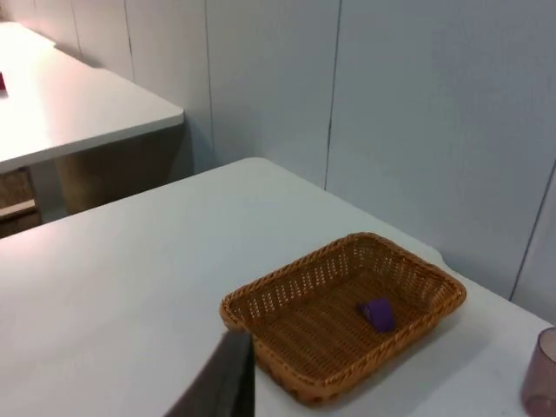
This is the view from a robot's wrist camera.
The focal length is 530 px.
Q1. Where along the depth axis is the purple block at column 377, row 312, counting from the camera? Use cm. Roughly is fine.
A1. 71 cm.

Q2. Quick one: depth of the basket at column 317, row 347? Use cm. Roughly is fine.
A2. 68 cm.

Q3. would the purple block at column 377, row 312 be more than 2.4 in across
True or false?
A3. False.

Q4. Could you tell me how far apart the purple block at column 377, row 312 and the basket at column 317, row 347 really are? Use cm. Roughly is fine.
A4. 10 cm.

